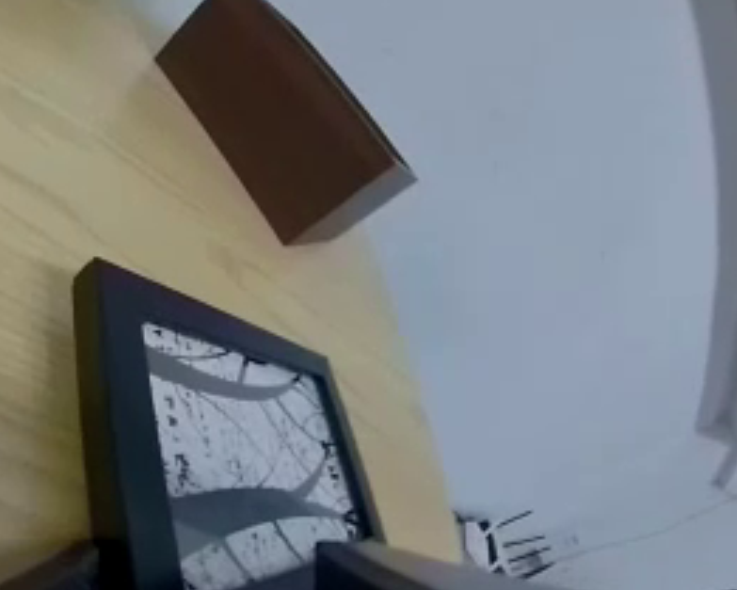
Q: distance between the spot at pixel [309, 111] and the spot at pixel [38, 196], in inches?
About 8.1 in.
Find the real distance, not the image one, between the spot at pixel [108, 309] and the spot at pixel [210, 57]. Use inches.
About 10.9 in.
How far does the camera sit from the spot at pixel [21, 230], in inches?
About 4.8 in.
the spot at pixel [38, 196] vs the spot at pixel [577, 221], which is further away
The spot at pixel [577, 221].
What's the camera depth reading for the spot at pixel [334, 303], in inches?
About 13.8 in.
How far does the camera sit from the spot at pixel [108, 309], in inches?
About 4.4 in.
